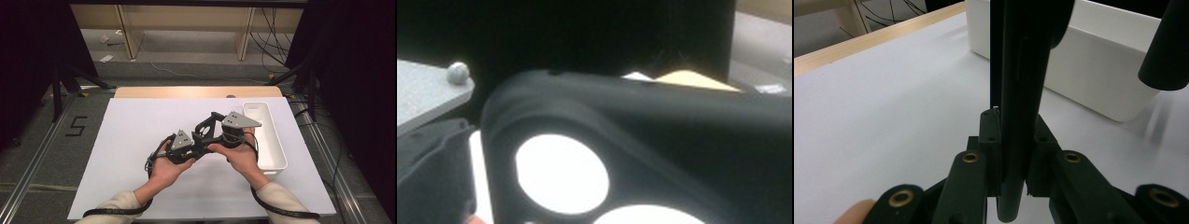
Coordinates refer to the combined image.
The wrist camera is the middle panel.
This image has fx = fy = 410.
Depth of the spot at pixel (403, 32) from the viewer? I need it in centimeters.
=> Somewhere near 106.8 centimeters.
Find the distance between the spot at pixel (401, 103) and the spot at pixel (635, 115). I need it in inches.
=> Straight line: 2.5 inches.
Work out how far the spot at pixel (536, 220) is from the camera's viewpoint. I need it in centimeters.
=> The depth is 8.2 centimeters.
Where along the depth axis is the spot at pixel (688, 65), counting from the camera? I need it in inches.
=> That's 62.5 inches.
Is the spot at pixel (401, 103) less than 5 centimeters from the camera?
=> nope
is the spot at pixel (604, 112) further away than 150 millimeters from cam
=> nope
